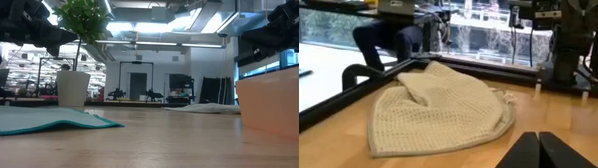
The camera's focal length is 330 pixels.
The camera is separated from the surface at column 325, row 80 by 3.42 m.
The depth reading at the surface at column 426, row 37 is 2.55 m.
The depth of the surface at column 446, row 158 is 0.45 m.
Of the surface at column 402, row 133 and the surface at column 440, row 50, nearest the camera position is the surface at column 402, row 133.
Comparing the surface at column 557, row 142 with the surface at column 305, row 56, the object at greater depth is the surface at column 305, row 56.
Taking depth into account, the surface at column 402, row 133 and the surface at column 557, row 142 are 0.43 m apart.
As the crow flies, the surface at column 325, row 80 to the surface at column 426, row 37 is 1.37 m.
